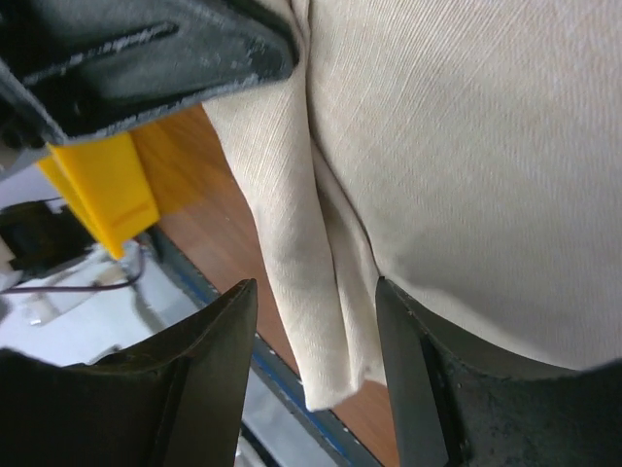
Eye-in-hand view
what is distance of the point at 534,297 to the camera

119 mm

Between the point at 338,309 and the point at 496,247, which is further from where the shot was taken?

the point at 338,309

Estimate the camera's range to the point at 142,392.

54 mm

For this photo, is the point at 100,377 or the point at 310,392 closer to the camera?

the point at 100,377

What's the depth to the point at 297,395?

397 mm

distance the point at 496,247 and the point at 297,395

330 mm

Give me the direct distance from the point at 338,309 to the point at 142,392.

128 mm

